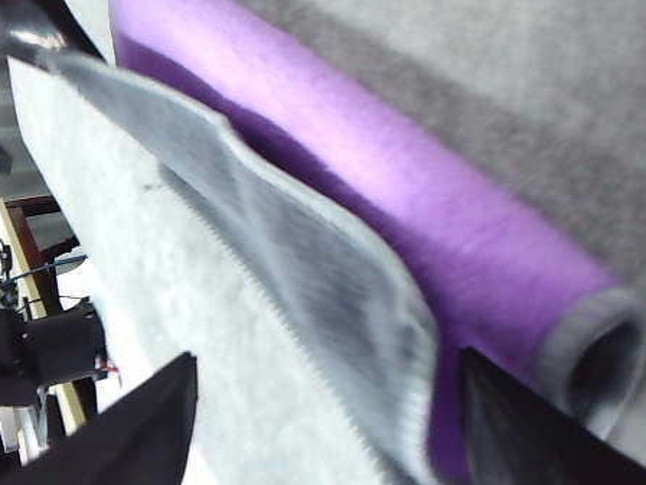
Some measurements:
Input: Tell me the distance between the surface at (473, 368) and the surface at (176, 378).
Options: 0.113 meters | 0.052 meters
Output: 0.052 meters
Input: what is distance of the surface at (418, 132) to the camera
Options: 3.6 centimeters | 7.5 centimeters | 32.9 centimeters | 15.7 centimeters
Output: 15.7 centimeters
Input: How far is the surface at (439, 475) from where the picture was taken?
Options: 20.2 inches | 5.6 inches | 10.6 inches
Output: 5.6 inches
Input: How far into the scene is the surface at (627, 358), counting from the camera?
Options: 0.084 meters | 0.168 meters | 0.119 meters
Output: 0.119 meters
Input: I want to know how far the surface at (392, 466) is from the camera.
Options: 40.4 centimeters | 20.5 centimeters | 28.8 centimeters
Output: 20.5 centimeters
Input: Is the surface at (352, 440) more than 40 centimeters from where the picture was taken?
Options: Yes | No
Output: No
